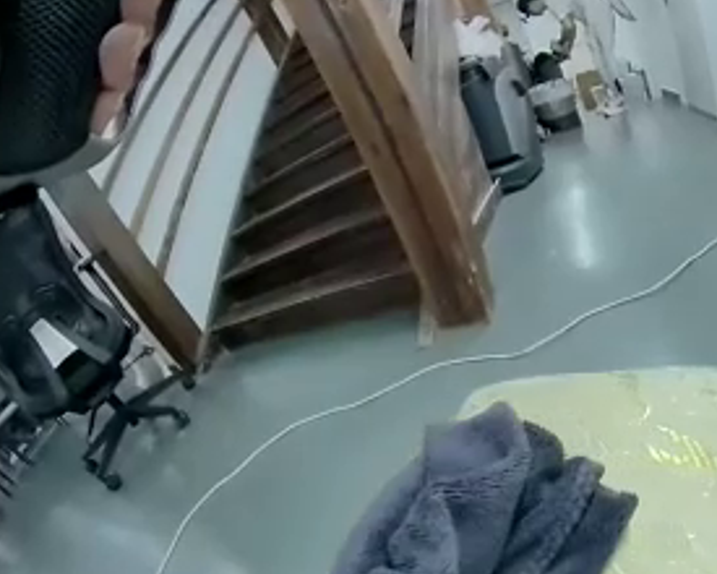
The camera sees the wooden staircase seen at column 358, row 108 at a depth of 949 millimeters.
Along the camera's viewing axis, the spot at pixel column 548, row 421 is 152 millimeters out.
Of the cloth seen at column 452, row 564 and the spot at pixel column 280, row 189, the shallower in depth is the cloth seen at column 452, row 564.
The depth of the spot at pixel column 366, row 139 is 980 millimeters.
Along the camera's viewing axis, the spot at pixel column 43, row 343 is 1179 millimeters out.
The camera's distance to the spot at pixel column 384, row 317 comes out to 1402 millimeters.
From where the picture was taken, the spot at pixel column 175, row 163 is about 2133 millimeters away.
